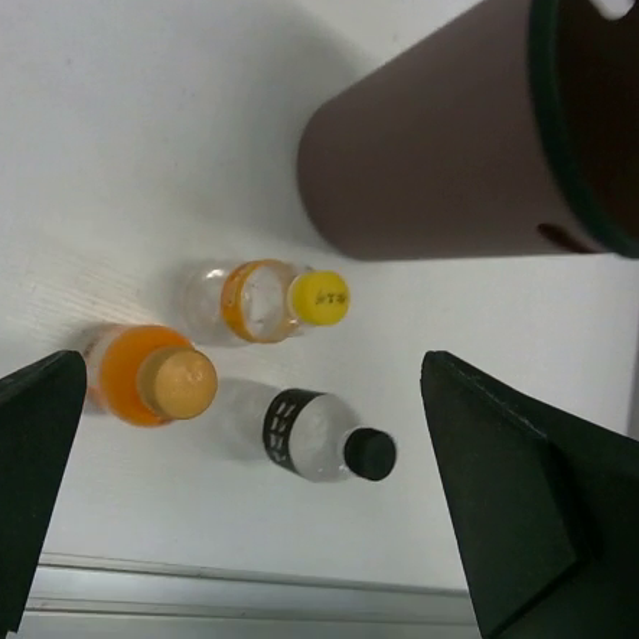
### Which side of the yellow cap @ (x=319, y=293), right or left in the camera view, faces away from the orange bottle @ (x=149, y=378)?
right

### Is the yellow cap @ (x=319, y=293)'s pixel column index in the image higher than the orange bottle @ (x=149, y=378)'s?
yes

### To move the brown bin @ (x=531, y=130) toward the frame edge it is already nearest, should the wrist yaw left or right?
left

